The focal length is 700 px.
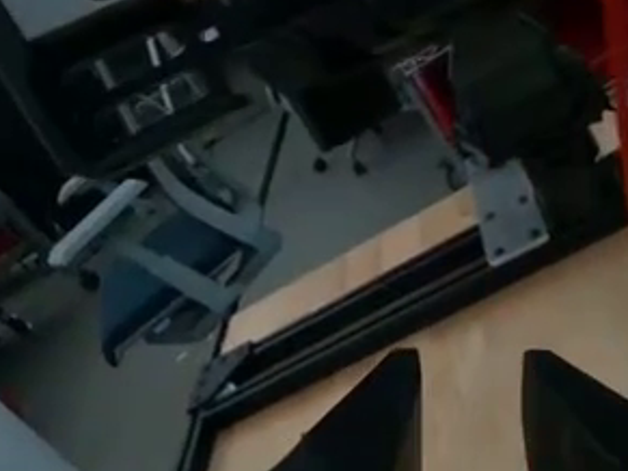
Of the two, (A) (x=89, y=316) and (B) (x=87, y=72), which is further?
(A) (x=89, y=316)

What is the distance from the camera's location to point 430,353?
514mm

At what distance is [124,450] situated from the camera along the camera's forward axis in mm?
2397

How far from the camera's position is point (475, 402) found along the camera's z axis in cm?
44.4

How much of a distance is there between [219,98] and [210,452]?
1.682 feet

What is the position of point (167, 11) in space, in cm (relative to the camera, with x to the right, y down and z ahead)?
(-2.5, -3.9, 12.9)

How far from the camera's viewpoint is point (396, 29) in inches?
4.73

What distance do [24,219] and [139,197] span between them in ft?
8.000

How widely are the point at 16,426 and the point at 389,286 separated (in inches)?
83.73

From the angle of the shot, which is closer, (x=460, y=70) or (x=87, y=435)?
(x=460, y=70)

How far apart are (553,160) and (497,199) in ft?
0.330

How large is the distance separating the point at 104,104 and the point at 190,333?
68.27 inches

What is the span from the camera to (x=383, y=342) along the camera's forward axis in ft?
1.821

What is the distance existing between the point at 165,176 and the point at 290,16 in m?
1.594

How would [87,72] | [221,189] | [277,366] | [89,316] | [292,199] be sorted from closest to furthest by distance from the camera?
[87,72], [277,366], [221,189], [292,199], [89,316]

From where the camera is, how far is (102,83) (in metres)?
0.125

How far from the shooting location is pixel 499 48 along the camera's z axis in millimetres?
427

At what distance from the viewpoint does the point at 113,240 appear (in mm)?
1620

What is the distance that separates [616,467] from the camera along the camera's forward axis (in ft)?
0.217

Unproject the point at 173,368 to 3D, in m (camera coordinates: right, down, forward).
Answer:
(-0.506, 0.491, 2.654)

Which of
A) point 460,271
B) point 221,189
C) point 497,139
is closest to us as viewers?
point 497,139

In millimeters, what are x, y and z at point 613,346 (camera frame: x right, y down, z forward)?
(183, 68, 404)
